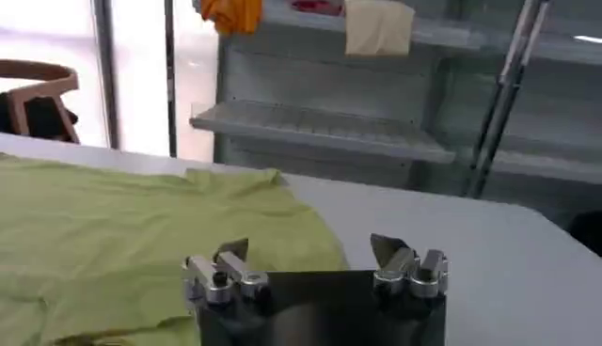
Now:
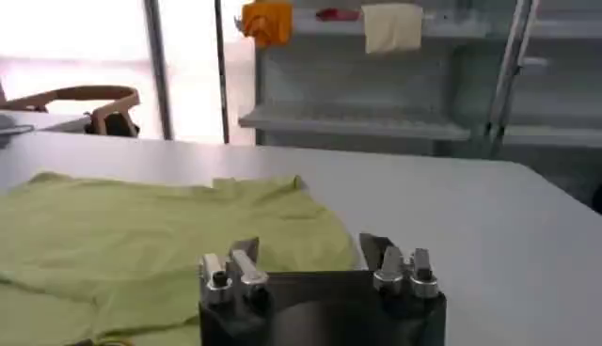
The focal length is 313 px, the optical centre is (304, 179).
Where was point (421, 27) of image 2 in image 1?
[411, 31]
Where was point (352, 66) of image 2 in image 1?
[328, 68]
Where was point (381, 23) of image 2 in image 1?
[366, 21]
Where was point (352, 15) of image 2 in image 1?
[332, 9]
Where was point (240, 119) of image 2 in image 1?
[193, 118]
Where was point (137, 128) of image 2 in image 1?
[74, 117]
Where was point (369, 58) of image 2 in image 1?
[346, 60]
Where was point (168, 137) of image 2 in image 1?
[114, 130]
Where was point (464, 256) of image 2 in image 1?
out of view
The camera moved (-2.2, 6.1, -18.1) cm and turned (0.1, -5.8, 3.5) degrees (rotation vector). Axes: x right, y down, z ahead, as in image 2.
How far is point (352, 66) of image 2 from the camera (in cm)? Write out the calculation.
Match in image 1: (328, 68)
Lens distortion: small
With the camera's turn undone = (328, 68) rotated by (-0.1, 5.8, -3.5) degrees = (353, 65)
Disparity in x = 353 - 352 = 1 px, too small to triangulate
Estimated depth: about 148.6 cm
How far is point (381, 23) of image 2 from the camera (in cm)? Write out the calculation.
Match in image 1: (366, 21)
Lens distortion: small
With the camera's turn undone = (366, 21) rotated by (-0.1, 5.8, -3.5) degrees = (390, 13)
Disparity in y = 13 - 23 = -10 px
Pixels from centre = 13 - 179 = -166 px
Depth = (focal length * move down - pixels from centre * move ahead) / disparity = (313 * 6.1 - (-166) * (-18.1)) / (-10) = (1909.3 - 3004.6) / (-10) = -1095.3 / (-10) = 109.5 cm
